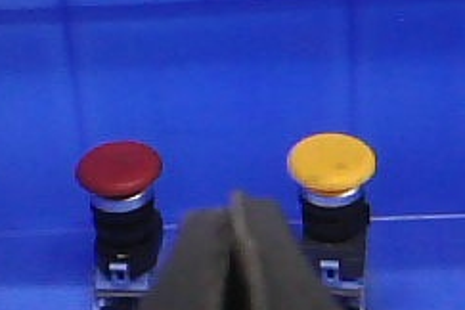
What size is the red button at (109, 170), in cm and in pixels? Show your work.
Physical span ≈ 3.9 cm
Opposite edges: (75, 170), (161, 170)
Apparent span = 161 − 75 = 86 px
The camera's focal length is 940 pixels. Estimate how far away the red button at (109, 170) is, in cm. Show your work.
Depth = focal length × physical span ÷ apparent span = 940 × 3.9 ÷ 86 = 42.6 cm
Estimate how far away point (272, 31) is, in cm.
45.7
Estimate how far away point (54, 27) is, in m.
0.461
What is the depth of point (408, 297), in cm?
44.0
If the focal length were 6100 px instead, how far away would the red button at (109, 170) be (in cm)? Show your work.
Depth = focal length × physical span ÷ apparent span = 6100 × 3.9 ÷ 86 = 276.6 cm
